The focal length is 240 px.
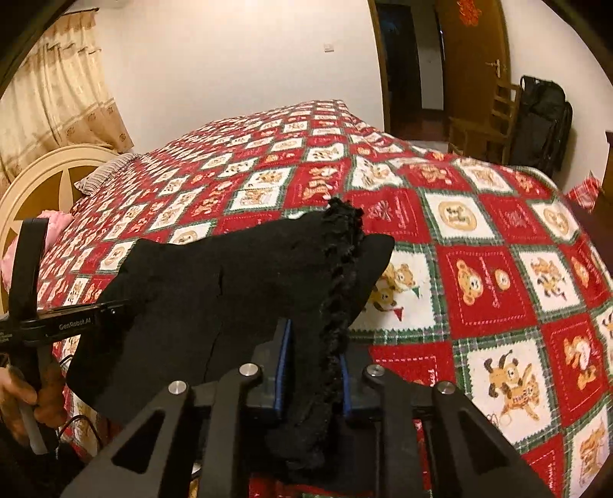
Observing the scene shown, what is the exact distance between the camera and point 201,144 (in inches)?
32.08

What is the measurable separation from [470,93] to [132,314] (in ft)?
8.06

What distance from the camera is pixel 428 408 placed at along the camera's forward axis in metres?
0.06

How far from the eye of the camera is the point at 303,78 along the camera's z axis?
164.3 cm

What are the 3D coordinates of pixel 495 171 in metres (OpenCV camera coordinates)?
(0.311, -0.155, 0.278)

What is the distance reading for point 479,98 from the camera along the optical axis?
3.848 ft

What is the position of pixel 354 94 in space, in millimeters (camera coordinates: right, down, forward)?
(422, -1565, 1741)

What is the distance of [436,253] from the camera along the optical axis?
0.620ft

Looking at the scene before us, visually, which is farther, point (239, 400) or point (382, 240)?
point (382, 240)

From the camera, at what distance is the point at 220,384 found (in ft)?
0.22

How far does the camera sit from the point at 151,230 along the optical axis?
36.9 centimetres

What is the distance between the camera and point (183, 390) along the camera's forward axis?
0.06m

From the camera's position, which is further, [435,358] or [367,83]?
[367,83]

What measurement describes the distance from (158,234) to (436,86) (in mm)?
4274

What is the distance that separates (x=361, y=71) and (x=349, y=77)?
13.2 centimetres

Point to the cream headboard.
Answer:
(42, 180)

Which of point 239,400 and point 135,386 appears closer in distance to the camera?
point 239,400

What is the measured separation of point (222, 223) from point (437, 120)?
406.7cm
